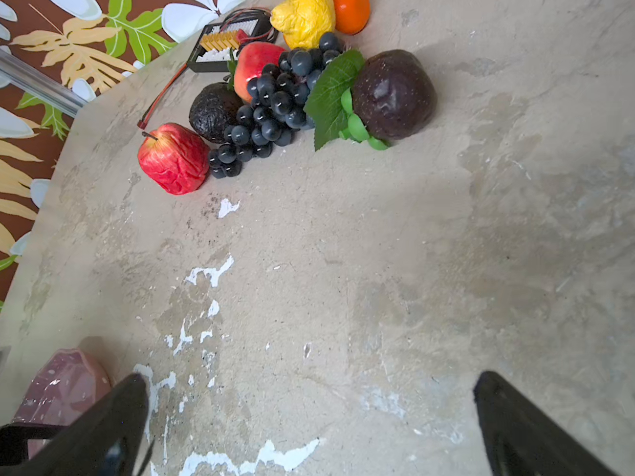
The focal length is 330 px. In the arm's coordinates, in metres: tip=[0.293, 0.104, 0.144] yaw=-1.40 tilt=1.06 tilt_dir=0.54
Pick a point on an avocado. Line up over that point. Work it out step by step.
Avocado: at (216, 105)
Going straight down, the gripper lands at: (431, 395)
Error right in the image ~ -0.162 m
Error up in the image ~ 0.244 m
Image right, in the arm's axes = (cos(yaw), sin(yaw)) = (cos(-1.40), sin(-1.40)) = (0.170, -0.985)
Image up, in the arm's axes = (-sin(yaw), cos(yaw)) = (0.985, 0.170)
Move = error right * image right + error up * image up = -0.162 * (0.170, -0.985) + 0.244 * (0.985, 0.170) = (0.213, 0.201) m
New position = tip + move = (0.293, 0.104) + (0.213, 0.201) = (0.506, 0.305) m
Distance to move = sqrt(0.213**2 + 0.201**2) = 0.293 m
Already lined up (within 0.02 m)? 0.293 >= 0.02, so no
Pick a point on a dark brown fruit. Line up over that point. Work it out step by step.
Dark brown fruit: at (392, 89)
Going straight down, the gripper lands at: (431, 395)
Error right in the image ~ 0.018 m (as if seen from straight overhead; perspective puts the point's pixel left of the landing spot)
Error up in the image ~ 0.166 m
Image right, in the arm's axes = (cos(yaw), sin(yaw)) = (cos(-1.40), sin(-1.40)) = (0.170, -0.985)
Image up, in the arm's axes = (-sin(yaw), cos(yaw)) = (0.985, 0.170)
Move = error right * image right + error up * image up = 0.018 * (0.170, -0.985) + 0.166 * (0.985, 0.170) = (0.167, 0.010) m
New position = tip + move = (0.293, 0.104) + (0.167, 0.010) = (0.460, 0.114) m
Distance to move = sqrt(0.167**2 + 0.010**2) = 0.167 m
Already lined up (within 0.02 m)? 0.167 >= 0.02, so no
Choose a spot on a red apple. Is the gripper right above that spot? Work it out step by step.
Red apple: at (173, 150)
Going straight down, the gripper lands at: (431, 395)
Error right in the image ~ -0.211 m
Error up in the image ~ 0.207 m
Image right, in the arm's axes = (cos(yaw), sin(yaw)) = (cos(-1.40), sin(-1.40)) = (0.170, -0.985)
Image up, in the arm's axes = (-sin(yaw), cos(yaw)) = (0.985, 0.170)
Move = error right * image right + error up * image up = -0.211 * (0.170, -0.985) + 0.207 * (0.985, 0.170) = (0.168, 0.243) m
New position = tip + move = (0.293, 0.104) + (0.168, 0.243) = (0.461, 0.347) m
Distance to move = sqrt(0.168**2 + 0.243**2) = 0.295 m
Lined up (within 0.02 m)? 0.295 >= 0.02, so no
